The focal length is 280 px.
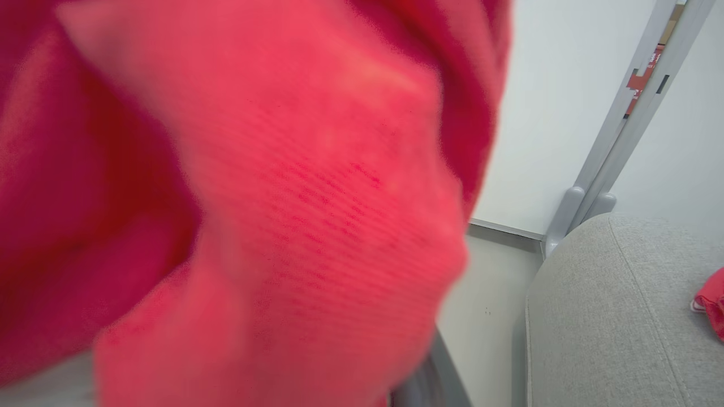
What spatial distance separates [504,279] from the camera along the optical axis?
27.89 inches

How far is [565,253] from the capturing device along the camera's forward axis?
425 mm

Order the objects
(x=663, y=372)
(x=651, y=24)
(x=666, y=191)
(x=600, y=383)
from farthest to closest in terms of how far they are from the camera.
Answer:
(x=666, y=191) → (x=651, y=24) → (x=600, y=383) → (x=663, y=372)

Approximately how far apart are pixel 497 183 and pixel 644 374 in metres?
0.54

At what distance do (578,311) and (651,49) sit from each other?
520 mm

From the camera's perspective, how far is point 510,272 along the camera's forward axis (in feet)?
2.39

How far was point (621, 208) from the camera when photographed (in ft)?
2.05

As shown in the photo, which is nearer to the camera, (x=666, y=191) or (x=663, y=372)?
(x=663, y=372)

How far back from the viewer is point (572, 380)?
29.1cm

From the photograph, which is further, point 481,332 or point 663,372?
point 481,332

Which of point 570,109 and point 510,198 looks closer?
point 570,109

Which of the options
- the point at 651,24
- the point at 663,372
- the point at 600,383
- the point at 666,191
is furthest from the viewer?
the point at 666,191

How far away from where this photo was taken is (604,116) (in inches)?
22.03

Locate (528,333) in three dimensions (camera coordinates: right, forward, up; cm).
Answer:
(28.2, 46.1, -22.1)

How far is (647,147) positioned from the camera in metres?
0.55

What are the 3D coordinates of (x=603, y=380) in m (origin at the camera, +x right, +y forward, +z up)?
(0.233, 0.253, -0.171)

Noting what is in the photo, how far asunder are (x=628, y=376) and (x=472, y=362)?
13.29 inches

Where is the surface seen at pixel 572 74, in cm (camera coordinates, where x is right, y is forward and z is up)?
(42.8, 54.6, 26.1)

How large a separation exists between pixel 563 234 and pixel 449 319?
0.38 metres

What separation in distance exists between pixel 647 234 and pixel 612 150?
339 millimetres

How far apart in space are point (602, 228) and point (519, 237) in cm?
48.3

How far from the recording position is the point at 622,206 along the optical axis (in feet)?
2.05

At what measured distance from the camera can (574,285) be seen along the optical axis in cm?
36.4
